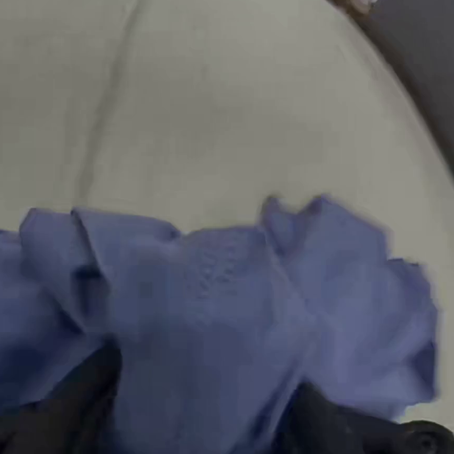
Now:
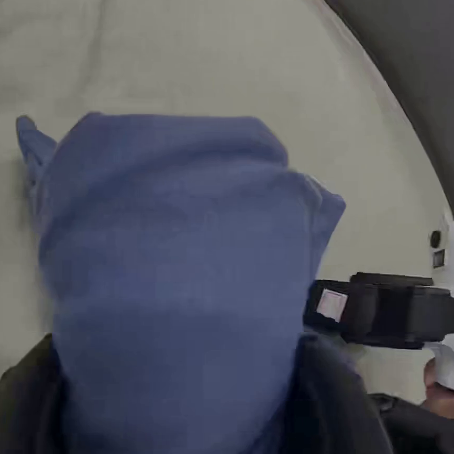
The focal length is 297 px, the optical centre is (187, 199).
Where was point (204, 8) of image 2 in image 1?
[237, 32]
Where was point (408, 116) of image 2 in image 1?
[442, 155]
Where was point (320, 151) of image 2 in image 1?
[353, 194]
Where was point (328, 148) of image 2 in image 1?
[361, 191]
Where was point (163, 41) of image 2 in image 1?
[189, 64]
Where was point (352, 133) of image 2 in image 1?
[387, 174]
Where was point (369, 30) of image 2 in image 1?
[405, 64]
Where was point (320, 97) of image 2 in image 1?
[356, 133]
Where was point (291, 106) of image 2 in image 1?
[324, 143]
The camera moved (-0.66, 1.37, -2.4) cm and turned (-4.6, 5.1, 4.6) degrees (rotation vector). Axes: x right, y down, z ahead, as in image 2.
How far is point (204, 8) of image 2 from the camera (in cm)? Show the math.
In image 1: (237, 32)
Lens distortion: too large to triangulate
Depth by eye ≈ 33.9 cm
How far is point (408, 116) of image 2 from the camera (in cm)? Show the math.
In image 1: (442, 155)
Lens distortion: too large to triangulate
Depth by eye ≈ 71.0 cm
